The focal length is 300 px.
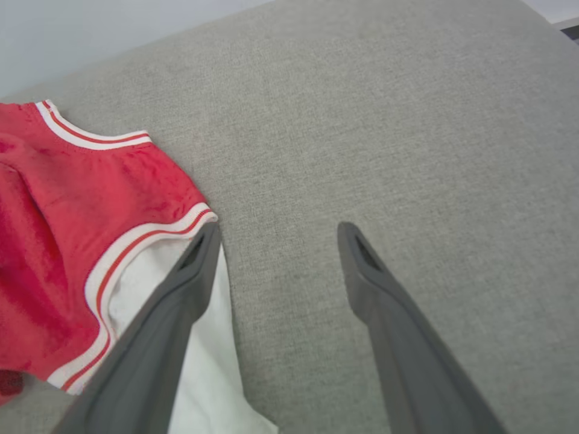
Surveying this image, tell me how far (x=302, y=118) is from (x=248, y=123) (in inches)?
1.64

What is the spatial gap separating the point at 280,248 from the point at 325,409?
8.7 cm

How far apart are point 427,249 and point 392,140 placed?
0.08 metres

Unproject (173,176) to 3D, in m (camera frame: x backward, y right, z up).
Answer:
(-0.201, -0.082, 0.028)

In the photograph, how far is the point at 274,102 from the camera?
232mm

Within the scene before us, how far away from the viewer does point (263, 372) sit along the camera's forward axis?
0.509ft

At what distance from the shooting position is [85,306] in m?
0.16

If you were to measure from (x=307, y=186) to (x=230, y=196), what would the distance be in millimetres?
52

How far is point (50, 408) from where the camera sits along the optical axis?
0.16 meters

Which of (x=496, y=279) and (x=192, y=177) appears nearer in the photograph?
(x=496, y=279)

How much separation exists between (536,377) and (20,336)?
10.73 inches

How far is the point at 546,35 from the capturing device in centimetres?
23.4

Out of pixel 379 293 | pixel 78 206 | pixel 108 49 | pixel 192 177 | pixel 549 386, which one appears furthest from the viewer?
pixel 108 49

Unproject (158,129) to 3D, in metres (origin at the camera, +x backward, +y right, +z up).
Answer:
(-0.239, -0.110, 0.073)

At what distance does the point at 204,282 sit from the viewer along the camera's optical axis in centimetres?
8.4

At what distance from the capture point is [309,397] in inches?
5.85

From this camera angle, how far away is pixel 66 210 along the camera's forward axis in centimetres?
16.9

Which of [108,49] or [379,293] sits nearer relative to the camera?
[379,293]

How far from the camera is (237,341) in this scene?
0.531 ft

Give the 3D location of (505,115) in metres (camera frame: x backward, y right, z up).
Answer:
(-0.199, 0.145, 0.068)

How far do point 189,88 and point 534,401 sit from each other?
1.026 ft

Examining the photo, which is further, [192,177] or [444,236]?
[192,177]

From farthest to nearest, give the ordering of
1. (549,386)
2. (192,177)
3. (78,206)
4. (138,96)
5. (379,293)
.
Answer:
(138,96)
(192,177)
(78,206)
(549,386)
(379,293)
